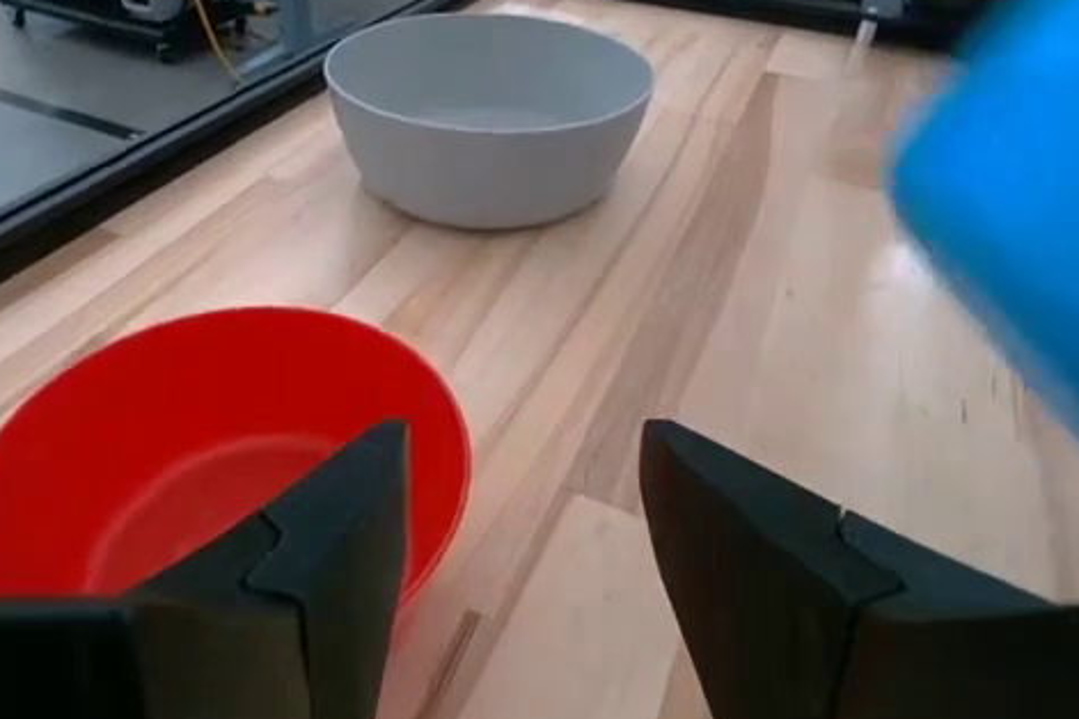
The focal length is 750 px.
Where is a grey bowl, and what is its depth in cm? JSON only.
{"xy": [489, 101], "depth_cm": 46.8}
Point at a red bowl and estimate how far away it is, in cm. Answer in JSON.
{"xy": [184, 424], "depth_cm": 22.7}
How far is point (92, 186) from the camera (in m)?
0.364
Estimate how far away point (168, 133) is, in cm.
41.5
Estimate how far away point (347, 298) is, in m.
0.322
